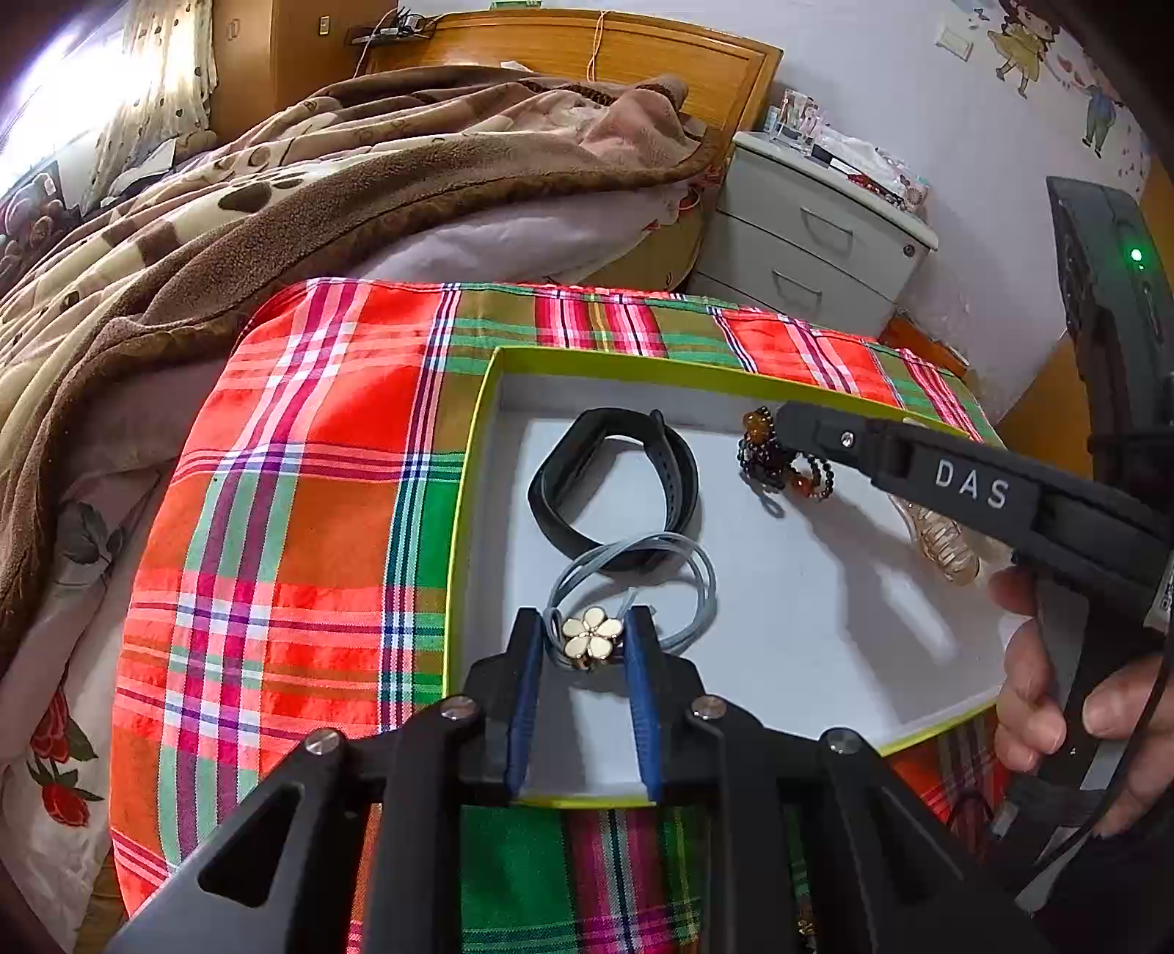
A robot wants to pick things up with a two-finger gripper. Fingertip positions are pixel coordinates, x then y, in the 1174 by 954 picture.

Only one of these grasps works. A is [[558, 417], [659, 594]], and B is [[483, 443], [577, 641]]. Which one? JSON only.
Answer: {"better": "A", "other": "slips"}

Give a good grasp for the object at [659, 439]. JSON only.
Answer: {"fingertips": [[541, 424], [722, 579]]}

